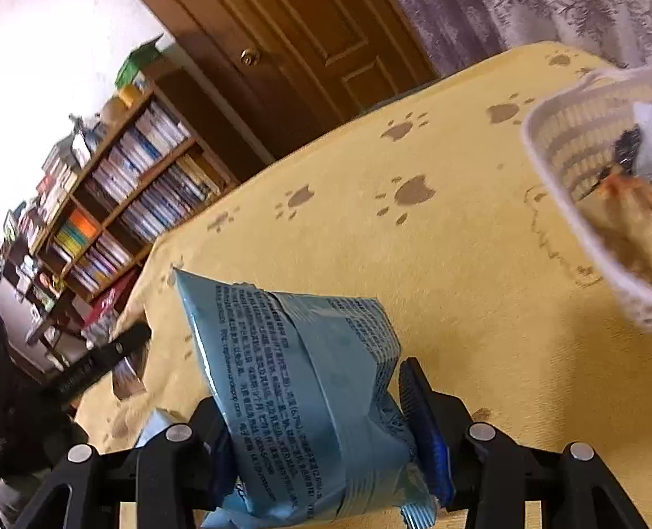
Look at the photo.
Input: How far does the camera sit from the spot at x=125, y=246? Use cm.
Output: 162
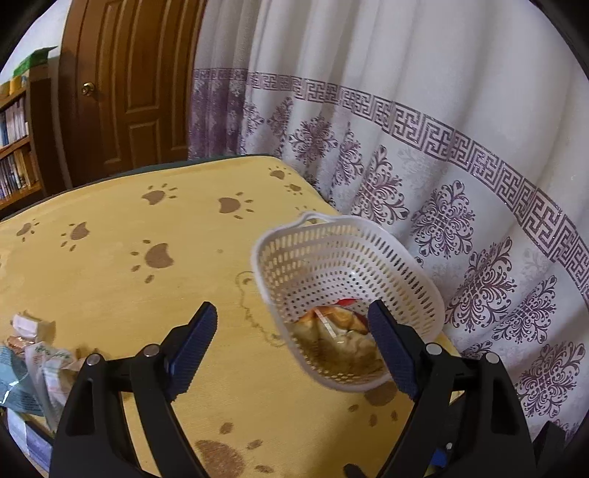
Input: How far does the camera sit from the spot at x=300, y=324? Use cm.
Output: 16
